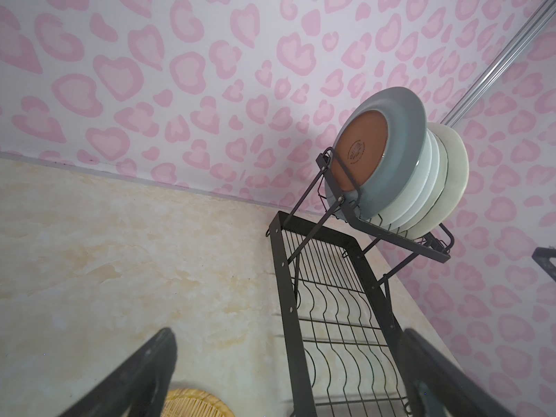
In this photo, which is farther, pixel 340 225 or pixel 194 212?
pixel 340 225

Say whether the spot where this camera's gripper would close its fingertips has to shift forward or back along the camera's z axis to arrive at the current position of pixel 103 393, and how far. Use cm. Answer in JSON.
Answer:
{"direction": "back", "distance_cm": 3.0}

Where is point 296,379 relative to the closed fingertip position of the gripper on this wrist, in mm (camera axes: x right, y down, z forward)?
(26, 188, 254)

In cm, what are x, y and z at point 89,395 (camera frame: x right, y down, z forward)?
(-5.2, 4.8, 6.6)

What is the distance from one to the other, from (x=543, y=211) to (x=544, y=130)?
208 millimetres

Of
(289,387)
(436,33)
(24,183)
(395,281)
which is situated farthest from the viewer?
(395,281)

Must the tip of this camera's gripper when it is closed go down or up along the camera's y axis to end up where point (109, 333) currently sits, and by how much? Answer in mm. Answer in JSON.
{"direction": "down", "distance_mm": 106}

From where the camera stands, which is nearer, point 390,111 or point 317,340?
point 390,111

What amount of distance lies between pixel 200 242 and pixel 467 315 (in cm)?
80.4

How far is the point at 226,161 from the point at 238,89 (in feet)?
0.563

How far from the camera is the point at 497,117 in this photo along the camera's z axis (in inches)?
27.44

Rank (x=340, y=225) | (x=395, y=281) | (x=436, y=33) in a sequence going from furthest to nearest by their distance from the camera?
(x=340, y=225) > (x=395, y=281) > (x=436, y=33)

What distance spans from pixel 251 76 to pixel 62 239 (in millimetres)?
440

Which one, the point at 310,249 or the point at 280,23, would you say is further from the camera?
the point at 310,249

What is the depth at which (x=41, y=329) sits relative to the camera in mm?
291

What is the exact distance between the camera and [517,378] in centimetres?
59.3

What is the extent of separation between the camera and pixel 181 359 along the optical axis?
338 millimetres

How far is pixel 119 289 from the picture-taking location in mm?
362

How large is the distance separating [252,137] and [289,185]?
21.0cm

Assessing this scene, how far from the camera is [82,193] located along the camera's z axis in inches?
17.63

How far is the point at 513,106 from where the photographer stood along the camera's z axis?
0.668 metres

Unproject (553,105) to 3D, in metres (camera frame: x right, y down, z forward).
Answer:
(0.742, -0.258, 0.605)

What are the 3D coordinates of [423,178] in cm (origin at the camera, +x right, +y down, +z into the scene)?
(21.6, -4.2, 33.8)

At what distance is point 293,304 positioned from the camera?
1.366 ft

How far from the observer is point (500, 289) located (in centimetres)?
64.5

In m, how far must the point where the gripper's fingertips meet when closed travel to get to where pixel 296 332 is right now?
0.322

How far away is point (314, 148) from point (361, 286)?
39.1 centimetres
